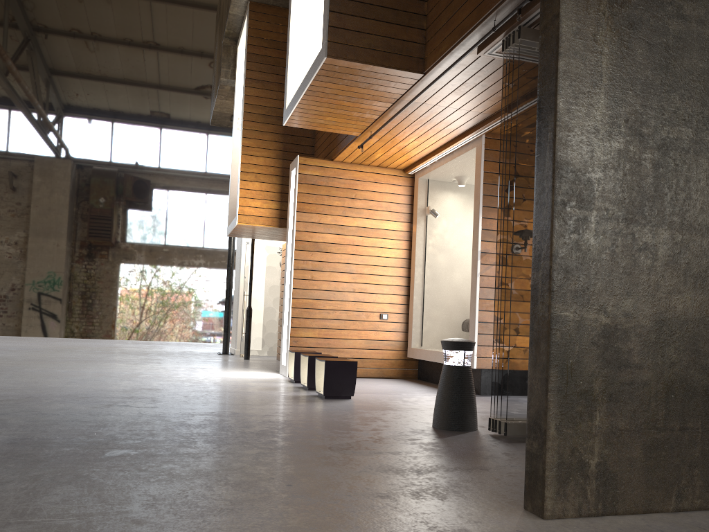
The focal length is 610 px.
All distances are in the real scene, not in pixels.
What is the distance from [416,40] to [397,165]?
3.26m

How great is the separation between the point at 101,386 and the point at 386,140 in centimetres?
435

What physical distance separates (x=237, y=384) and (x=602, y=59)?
557 cm

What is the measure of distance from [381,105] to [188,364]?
218 inches

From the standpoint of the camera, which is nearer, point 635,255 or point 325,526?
point 325,526

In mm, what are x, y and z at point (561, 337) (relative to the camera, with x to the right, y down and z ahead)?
(867, 171, 2565)

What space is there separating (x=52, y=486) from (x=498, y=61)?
461 centimetres

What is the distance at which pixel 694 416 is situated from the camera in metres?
2.76

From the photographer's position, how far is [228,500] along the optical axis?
259 cm

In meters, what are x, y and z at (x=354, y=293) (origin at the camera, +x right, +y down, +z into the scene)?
(0.00, -0.05, 8.74)

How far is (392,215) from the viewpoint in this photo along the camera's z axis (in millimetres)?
8944

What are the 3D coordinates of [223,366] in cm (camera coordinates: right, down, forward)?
(-207, 111, 970)

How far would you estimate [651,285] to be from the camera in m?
2.71

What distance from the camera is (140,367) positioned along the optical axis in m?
8.87

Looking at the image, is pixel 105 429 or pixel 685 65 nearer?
pixel 685 65

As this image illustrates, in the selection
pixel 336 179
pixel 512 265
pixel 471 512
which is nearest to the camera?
pixel 471 512

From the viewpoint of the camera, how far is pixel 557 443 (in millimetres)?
2544

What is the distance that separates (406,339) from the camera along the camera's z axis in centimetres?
895

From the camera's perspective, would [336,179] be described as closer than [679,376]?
No

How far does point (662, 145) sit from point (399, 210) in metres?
6.29

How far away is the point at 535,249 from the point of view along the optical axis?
2.68 meters

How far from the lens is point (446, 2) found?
5204 mm

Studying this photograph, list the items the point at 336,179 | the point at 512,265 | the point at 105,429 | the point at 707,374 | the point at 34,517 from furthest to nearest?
the point at 336,179 → the point at 512,265 → the point at 105,429 → the point at 707,374 → the point at 34,517
